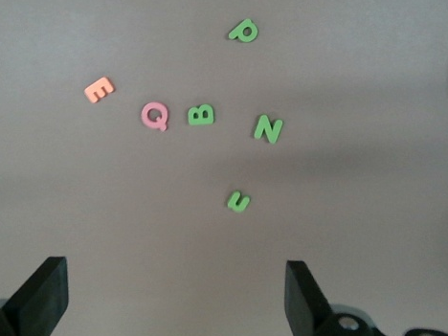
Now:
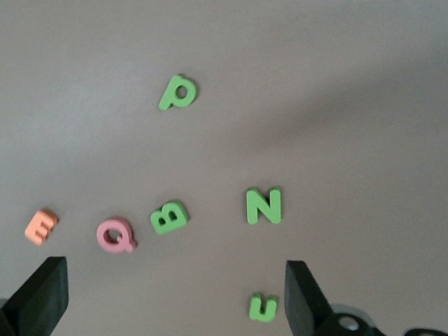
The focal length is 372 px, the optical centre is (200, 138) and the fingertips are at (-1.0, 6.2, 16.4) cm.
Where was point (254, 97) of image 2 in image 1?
[291, 53]
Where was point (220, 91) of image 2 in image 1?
[272, 41]
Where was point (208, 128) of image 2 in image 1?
[253, 63]
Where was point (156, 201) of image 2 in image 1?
[196, 100]
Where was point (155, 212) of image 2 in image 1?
[193, 107]
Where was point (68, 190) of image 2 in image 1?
[133, 70]
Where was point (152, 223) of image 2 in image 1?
[188, 115]
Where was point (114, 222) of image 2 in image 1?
[159, 105]
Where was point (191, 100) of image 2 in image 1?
[251, 39]
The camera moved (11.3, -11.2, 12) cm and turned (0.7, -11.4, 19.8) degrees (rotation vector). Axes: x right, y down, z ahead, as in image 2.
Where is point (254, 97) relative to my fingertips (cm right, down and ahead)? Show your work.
Match in image 1: (291, 53)
Lens distortion: small
Without the rotation = (291, 53) rotated by (-0.7, 11.4, -19.8) degrees = (336, 12)
Parallax in y = 12 - 97 = -85 px
Pixels from centre = 12 - 138 = -126 px
Depth = (focal length × move down - pixels from centre × move ahead) / parallax = (372 × (-11.2) - (-126) × 12) / (-85) = (-4166.4 - (-1512)) / (-85) = -2654.4 / (-85) = 31.2 cm
Right of the camera = (x - centre x) × depth / focal length = (254 - 200) × 31.2 / 372 = 4.5 cm
Down from the camera = (y - centre y) × depth / focal length = (97 - 138) × 31.2 / 372 = -3.4 cm
From the fingertips = (right, down, depth) - fingertips = (4.5, -3.4, 31.2) - (-1.0, 6.2, 16.4) = (5.5, -9.6, 14.8) cm
Is that point where the fingertips would close? no
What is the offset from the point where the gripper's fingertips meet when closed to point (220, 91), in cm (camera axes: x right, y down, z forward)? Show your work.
Match in image 1: (272, 41)
Lens distortion: small
Without the rotation = (272, 41) rotated by (-0.7, 11.4, -19.8) degrees = (312, 8)
Parallax in x = 312 - 220 = 92 px
Pixels from centre = 312 - 200 = 112 px
Depth = (focal length × move right - pixels from centre × move ahead) / parallax = (372 × 11.3 - 112 × 12) / 92 = (4203.6 - 1344) / 92 = 2859.6 / 92 = 31.1 cm
Right of the camera = (x - centre x) × depth / focal length = (220 - 200) × 31.1 / 372 = 1.7 cm
Down from the camera = (y - centre y) × depth / focal length = (91 - 138) × 31.1 / 372 = -3.9 cm
From the fingertips = (right, down, depth) - fingertips = (1.7, -3.9, 31.1) - (-1.0, 6.2, 16.4) = (2.7, -10.1, 14.7) cm
Is that point where the fingertips would close? no
